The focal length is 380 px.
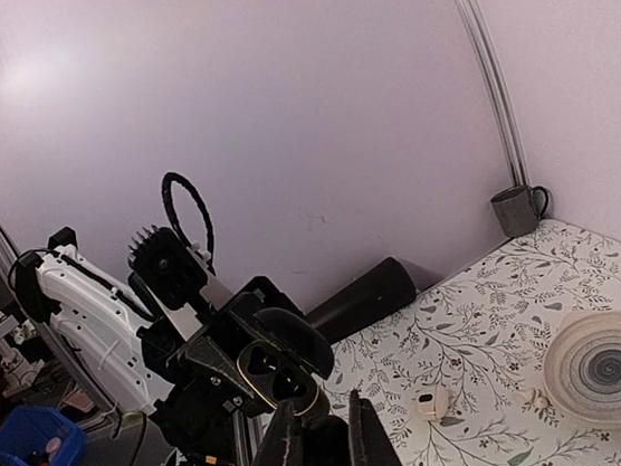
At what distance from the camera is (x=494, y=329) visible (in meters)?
0.54

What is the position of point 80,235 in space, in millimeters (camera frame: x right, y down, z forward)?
(-419, 7, 611)

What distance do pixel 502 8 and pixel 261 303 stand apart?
68.0cm

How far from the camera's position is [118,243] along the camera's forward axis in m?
0.63

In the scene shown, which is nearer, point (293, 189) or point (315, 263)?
point (293, 189)

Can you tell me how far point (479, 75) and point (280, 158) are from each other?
0.45 meters

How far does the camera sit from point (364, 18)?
2.007ft

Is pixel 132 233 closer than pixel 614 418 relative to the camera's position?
No

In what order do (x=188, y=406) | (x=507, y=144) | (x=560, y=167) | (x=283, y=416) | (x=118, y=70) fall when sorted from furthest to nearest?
(x=507, y=144)
(x=560, y=167)
(x=118, y=70)
(x=188, y=406)
(x=283, y=416)

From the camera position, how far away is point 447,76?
2.213ft

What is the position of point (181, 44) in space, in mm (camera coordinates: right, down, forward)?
(-220, -316, 563)

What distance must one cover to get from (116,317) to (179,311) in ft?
0.59

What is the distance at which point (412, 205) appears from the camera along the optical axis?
0.73 meters

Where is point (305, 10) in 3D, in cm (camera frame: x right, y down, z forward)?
(-1.1, -38.8, 58.9)

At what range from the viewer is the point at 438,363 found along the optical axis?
531 millimetres

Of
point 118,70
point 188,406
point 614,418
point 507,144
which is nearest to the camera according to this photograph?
point 614,418

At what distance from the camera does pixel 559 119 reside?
575 millimetres

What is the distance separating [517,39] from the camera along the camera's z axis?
571 mm

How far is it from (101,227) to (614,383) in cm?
81.9

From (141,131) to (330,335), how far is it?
49.4cm

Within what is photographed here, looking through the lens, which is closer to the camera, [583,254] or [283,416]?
[283,416]

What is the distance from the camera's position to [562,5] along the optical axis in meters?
0.43

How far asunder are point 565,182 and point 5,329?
121.3 cm
